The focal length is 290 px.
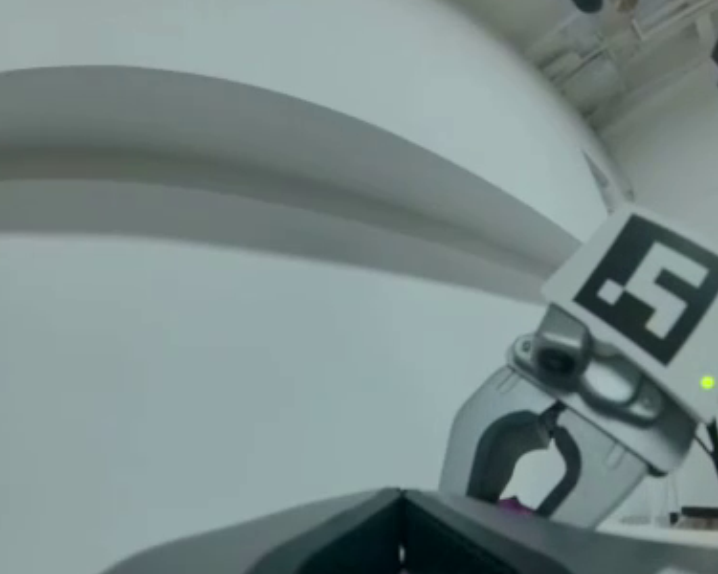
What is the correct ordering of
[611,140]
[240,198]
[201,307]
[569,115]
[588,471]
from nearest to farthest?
[588,471] < [201,307] < [240,198] < [569,115] < [611,140]

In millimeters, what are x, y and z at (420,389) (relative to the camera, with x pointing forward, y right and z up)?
(442, 100, -167)

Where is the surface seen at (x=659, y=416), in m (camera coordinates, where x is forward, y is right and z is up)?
(0.073, 0.125, -0.047)

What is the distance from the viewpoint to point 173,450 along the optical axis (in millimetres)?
274

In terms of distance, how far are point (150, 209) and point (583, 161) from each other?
141.2cm

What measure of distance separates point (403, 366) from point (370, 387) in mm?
69

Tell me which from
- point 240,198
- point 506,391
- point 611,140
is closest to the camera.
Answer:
point 506,391

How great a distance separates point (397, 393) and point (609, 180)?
1739 millimetres

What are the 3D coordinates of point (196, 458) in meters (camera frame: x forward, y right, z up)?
(0.280, -0.200, -0.191)

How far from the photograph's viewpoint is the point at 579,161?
3.081 feet

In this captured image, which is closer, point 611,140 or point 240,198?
point 240,198

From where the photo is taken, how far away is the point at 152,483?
0.248 meters

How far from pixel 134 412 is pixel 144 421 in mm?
16

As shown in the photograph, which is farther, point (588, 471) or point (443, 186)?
point (443, 186)

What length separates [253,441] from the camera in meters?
0.316

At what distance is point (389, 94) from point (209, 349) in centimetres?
44.0

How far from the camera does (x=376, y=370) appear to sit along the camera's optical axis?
422 millimetres

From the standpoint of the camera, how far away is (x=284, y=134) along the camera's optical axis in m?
0.378

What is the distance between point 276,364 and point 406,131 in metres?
0.368

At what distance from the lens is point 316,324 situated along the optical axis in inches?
16.06

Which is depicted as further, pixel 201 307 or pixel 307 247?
pixel 307 247

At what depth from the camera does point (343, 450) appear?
35.5 centimetres

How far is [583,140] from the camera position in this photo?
1.191m
